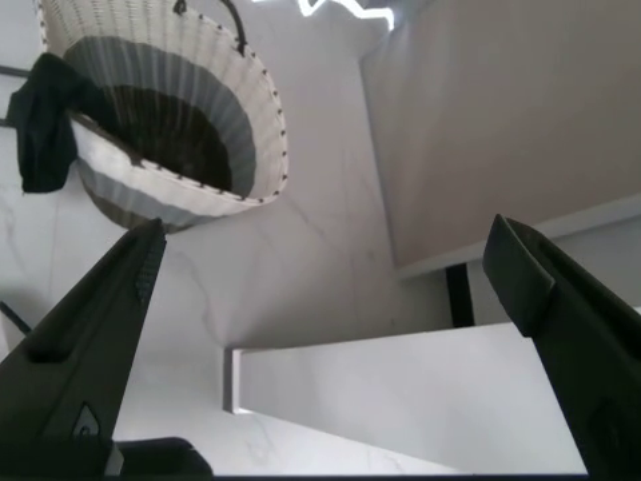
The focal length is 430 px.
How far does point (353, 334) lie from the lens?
1.284 metres

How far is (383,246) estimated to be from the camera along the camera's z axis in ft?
4.643

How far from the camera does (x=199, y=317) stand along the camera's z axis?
1081 mm

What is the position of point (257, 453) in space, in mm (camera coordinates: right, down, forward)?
(-160, 535, 1070)

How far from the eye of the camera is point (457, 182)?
4.117 feet

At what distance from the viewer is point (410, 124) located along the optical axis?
1.403 meters

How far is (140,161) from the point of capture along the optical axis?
0.671 metres

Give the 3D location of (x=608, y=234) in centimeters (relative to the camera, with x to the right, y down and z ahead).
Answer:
(62.7, -1.3, 97.3)

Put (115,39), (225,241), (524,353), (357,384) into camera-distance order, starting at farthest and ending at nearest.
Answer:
(225,241) > (115,39) > (357,384) > (524,353)

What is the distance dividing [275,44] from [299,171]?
0.436 m

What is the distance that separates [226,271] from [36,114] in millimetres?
619

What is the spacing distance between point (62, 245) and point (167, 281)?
0.258m

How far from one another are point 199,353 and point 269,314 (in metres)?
0.211

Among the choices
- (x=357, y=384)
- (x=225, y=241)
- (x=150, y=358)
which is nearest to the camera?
(x=357, y=384)

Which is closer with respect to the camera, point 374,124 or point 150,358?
point 150,358

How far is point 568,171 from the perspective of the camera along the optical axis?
1009 millimetres

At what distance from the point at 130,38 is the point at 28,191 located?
14.76 inches

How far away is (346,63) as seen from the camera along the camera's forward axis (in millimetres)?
1522

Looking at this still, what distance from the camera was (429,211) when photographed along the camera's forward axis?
4.356ft

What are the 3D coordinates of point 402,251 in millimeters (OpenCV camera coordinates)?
(260, 35, 1399)

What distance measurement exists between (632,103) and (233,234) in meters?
0.952

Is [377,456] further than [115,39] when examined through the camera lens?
Yes
